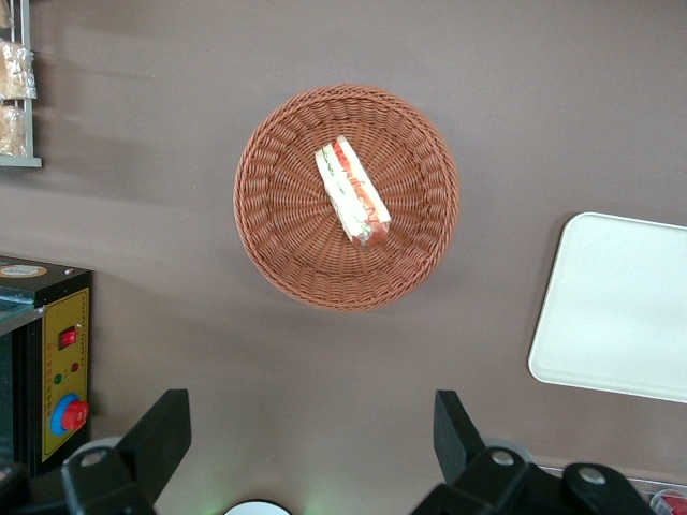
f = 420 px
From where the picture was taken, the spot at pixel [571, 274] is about 0.608 metres away.
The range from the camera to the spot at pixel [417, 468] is 0.687 metres.
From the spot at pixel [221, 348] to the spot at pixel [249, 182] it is 0.266 metres.
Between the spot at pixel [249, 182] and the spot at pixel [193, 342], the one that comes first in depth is the spot at pixel [249, 182].
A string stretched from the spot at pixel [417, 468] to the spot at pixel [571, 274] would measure 0.396 metres.
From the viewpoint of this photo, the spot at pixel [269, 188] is 0.581 metres away.
